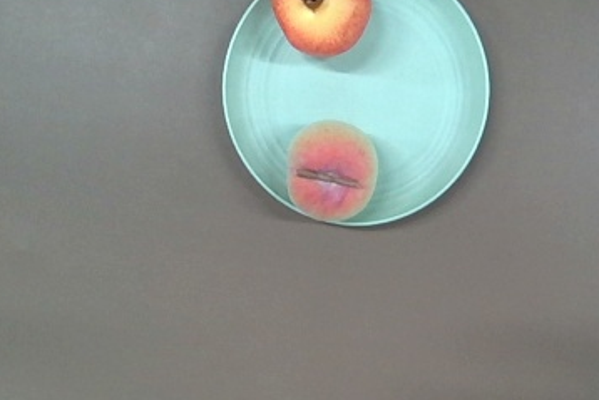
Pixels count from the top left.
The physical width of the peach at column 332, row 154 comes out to 0.071 m.
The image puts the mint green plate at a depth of 0.565 m.
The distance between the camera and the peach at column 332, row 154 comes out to 0.515 m.
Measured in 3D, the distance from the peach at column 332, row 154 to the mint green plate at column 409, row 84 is 0.106 m.
